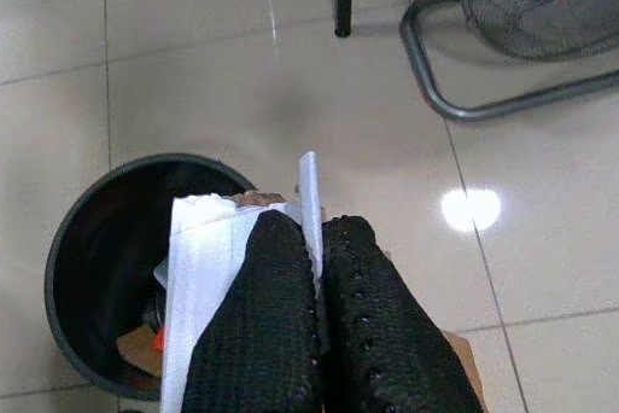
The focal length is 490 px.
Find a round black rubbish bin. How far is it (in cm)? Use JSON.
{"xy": [110, 243], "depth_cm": 58.8}
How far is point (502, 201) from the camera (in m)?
0.71
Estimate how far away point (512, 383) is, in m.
0.64
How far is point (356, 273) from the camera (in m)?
0.07
